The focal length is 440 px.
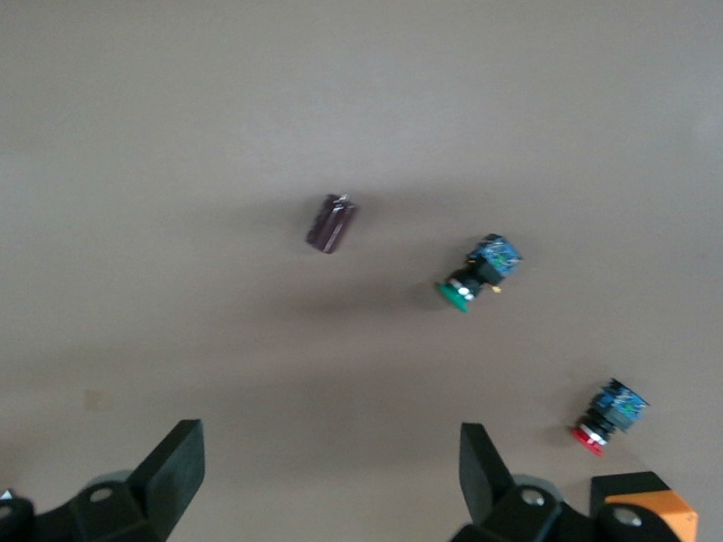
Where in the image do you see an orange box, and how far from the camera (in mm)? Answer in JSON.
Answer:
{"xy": [678, 516], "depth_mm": 449}

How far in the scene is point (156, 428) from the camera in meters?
0.477

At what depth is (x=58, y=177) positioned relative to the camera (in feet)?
1.353

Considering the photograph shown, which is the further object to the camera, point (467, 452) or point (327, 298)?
point (327, 298)

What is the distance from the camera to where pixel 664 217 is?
1.435ft

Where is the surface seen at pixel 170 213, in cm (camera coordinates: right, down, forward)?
(-18.9, -5.7, 42.3)

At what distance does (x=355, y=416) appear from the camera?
1.576 ft

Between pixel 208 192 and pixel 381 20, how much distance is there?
224mm

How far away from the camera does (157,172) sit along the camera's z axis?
41.3 cm

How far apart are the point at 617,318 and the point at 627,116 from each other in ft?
0.672

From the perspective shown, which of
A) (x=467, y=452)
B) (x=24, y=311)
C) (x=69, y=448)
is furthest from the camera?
(x=69, y=448)

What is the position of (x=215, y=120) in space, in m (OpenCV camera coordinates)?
(-0.139, -0.142, 0.404)

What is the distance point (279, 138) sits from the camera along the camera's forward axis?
1.343 ft

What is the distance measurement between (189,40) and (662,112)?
1.462ft

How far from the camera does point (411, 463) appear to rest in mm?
497

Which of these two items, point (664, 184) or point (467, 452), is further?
point (664, 184)

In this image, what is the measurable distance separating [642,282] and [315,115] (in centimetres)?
37.3

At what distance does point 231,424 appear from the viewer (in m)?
0.478
